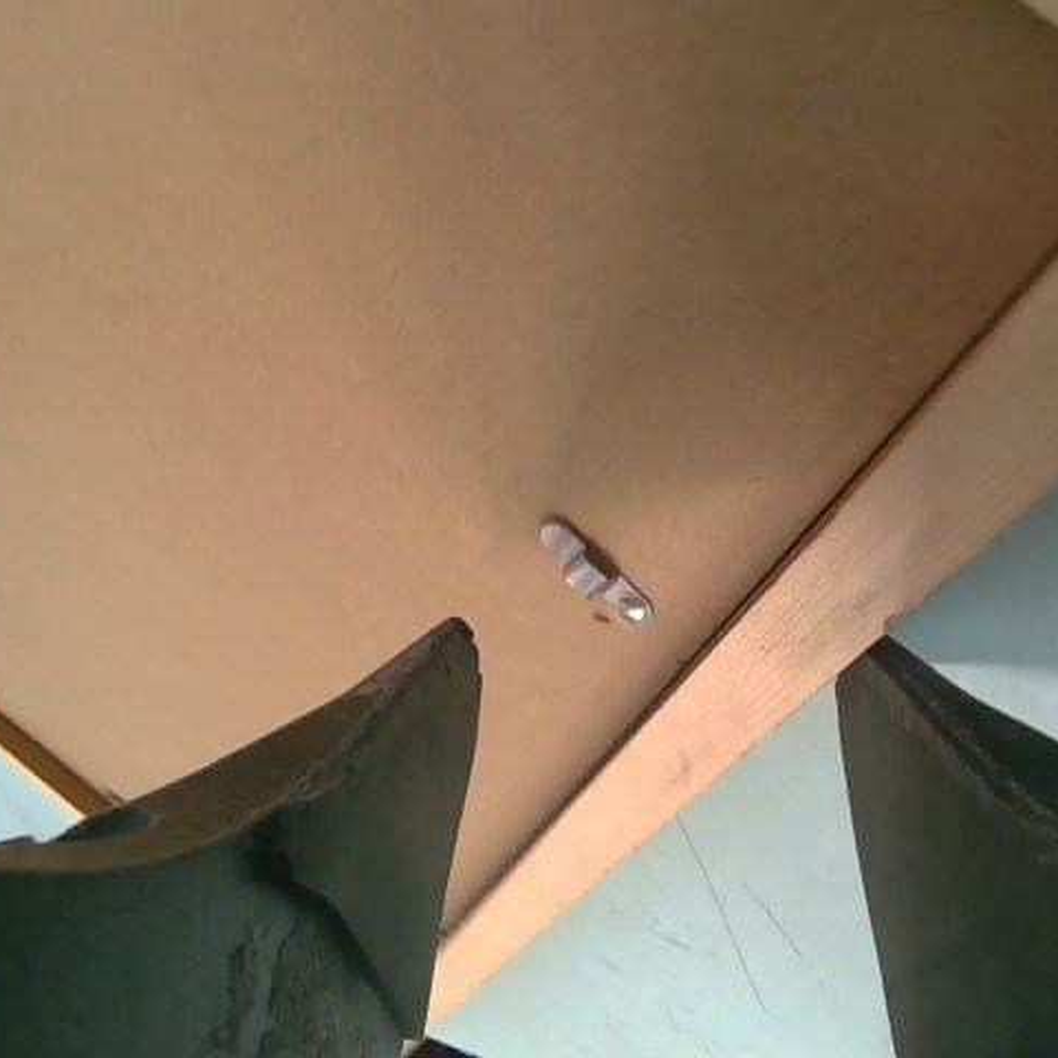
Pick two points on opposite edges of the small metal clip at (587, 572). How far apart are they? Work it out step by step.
Real size ≈ 2.3 cm
Edge pixels: (542, 530), (642, 622)
Apparent size = √((642 - 542)² + (622 - 530)²) = 136 px
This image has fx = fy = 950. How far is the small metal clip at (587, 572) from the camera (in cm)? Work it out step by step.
Distance from the camera = focal length × real size / apparent size = 950 × 2.3 / 136 = 16.1 cm
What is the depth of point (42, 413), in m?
0.229
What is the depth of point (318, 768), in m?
0.087
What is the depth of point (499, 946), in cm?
25.4
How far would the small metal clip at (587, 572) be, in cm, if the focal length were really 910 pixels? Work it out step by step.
Distance from the camera = focal length × real size / apparent size = 910 × 2.3 / 136 = 15.4 cm
